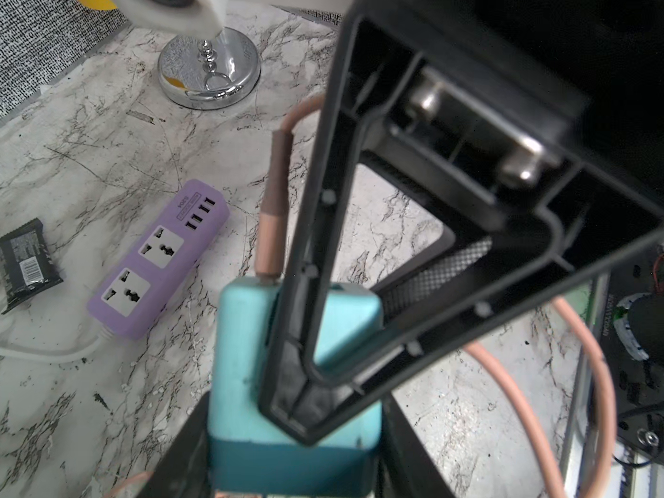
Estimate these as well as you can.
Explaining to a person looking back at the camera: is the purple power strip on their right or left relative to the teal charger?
Right
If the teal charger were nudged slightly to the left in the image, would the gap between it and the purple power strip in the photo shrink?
Yes
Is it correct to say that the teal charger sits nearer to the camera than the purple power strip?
Yes
